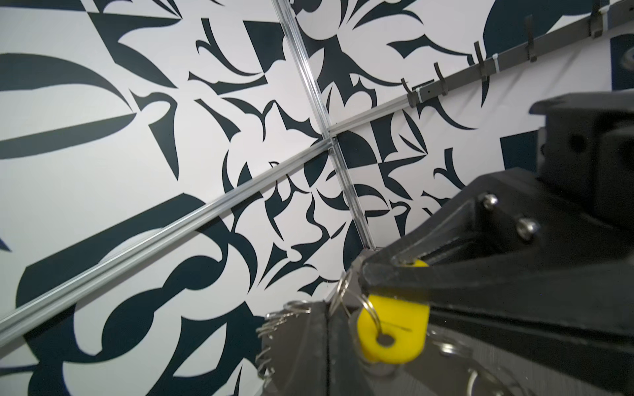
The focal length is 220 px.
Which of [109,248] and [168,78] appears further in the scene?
[168,78]

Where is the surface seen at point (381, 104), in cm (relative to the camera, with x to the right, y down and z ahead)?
(16.6, -23.4, 65.2)

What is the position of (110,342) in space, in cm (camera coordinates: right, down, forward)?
(-37.3, 24.8, 38.3)

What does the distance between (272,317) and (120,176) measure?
463 millimetres

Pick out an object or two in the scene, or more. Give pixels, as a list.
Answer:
- small split ring (372,310)
- yellow tag (394,329)

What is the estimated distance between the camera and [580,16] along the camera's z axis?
0.377 m

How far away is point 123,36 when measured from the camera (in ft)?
1.390

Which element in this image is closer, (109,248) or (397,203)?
(109,248)

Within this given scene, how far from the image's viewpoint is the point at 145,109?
17.33 inches

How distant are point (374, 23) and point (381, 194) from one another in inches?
18.79

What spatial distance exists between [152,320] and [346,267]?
0.577 m

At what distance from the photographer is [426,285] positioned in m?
0.078

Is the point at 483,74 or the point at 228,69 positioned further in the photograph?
the point at 228,69

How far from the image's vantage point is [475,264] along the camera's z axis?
2.98 inches

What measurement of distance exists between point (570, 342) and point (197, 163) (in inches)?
22.66

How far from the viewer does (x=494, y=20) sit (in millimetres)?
441

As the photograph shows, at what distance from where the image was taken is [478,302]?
7.2cm

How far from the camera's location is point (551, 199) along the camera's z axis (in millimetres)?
82
